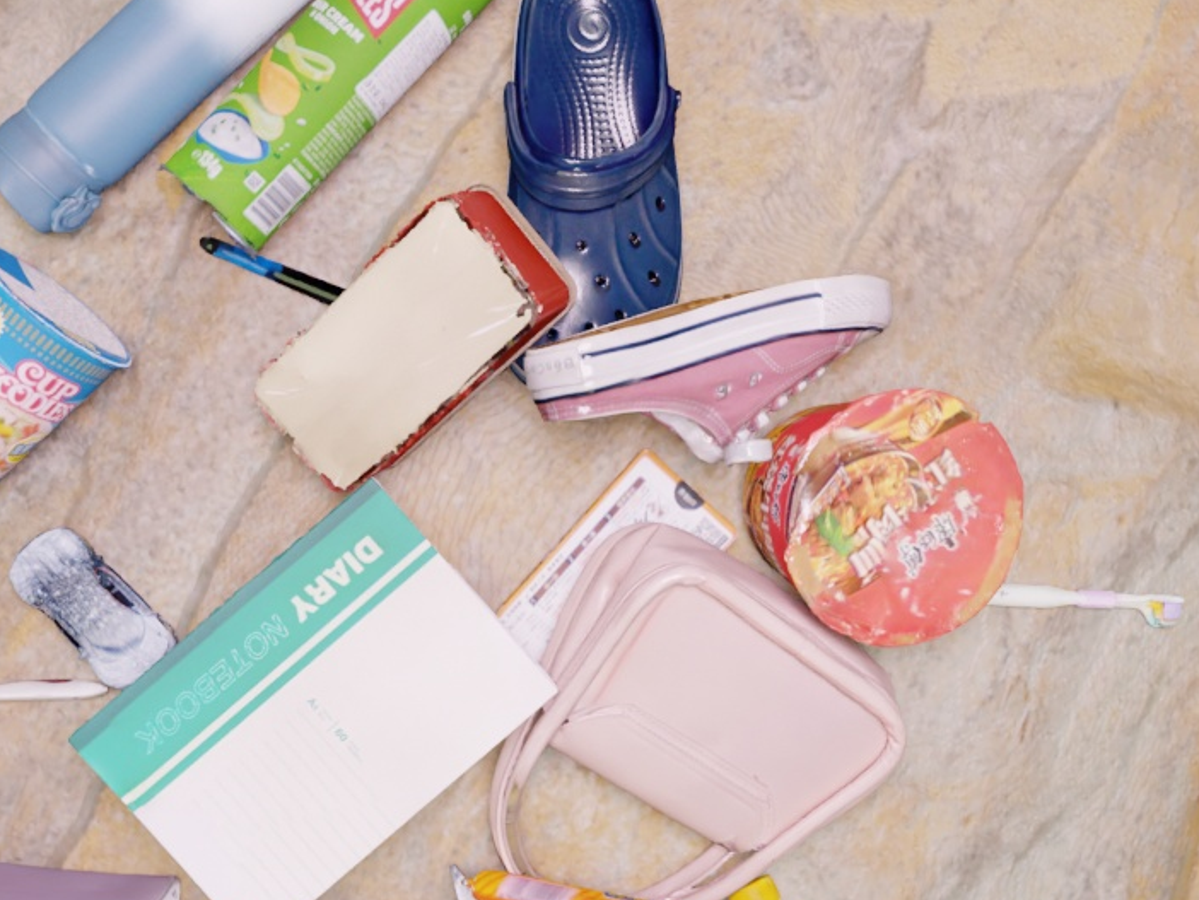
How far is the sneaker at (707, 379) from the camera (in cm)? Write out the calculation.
Opposite edges: (526, 389), (891, 315)
Physical size across the view ≈ 20.1 cm
Apparent size = √((891 - 526)² + (389 - 315)²) = 372 px
Focal length ≈ 1570 px
Depth = focal length × physical size / apparent size = 1570 × 20.1 / 372 = 84.8 cm
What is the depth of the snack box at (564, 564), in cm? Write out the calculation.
Opposite edges: (692, 487), (536, 659)
Physical size across the view ≈ 13.5 cm
Apparent size = √((692 - 536)² + (659 - 487)²) = 232 px
Depth = focal length × physical size / apparent size = 1570 × 13.5 / 232 = 91.4 cm
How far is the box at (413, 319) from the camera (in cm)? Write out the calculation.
Opposite edges: (291, 443), (536, 231)
Physical size across the view ≈ 17.3 cm
Apparent size = √((536 - 291)² + (443 - 231)²) = 324 px
Depth = focal length × physical size / apparent size = 1570 × 17.3 / 324 = 83.8 cm
